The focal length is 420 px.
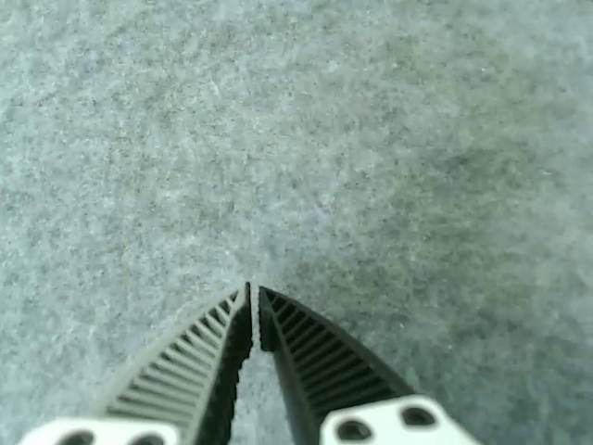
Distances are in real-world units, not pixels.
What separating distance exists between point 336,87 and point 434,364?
0.112 m

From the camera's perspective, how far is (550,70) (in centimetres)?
16.1

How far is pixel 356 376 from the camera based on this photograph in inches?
3.40

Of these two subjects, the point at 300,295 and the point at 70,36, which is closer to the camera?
the point at 300,295

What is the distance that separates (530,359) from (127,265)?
0.148 meters

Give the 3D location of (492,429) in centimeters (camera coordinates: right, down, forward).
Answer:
(6.2, 6.4, 13.1)

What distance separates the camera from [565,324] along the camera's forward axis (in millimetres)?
136

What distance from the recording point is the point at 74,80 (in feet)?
0.639

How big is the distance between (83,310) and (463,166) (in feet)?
0.509

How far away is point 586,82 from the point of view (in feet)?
0.516

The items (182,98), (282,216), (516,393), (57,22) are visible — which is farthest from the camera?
(57,22)

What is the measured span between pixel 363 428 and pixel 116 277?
0.125 meters

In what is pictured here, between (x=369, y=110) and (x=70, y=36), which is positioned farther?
(x=70, y=36)

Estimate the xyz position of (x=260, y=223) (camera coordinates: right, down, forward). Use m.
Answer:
(-0.013, 0.000, 0.162)

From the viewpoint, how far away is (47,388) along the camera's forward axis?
15.7cm

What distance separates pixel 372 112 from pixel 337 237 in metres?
0.053

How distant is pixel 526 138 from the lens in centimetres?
15.5

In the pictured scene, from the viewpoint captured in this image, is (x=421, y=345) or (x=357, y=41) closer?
(x=421, y=345)

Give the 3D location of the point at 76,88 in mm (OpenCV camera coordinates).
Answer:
(-100, -62, 193)

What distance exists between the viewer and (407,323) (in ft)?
0.471

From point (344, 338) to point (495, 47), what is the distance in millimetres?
137

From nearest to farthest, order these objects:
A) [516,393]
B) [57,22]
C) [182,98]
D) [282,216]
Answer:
[516,393], [282,216], [182,98], [57,22]

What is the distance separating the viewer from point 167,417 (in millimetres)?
76
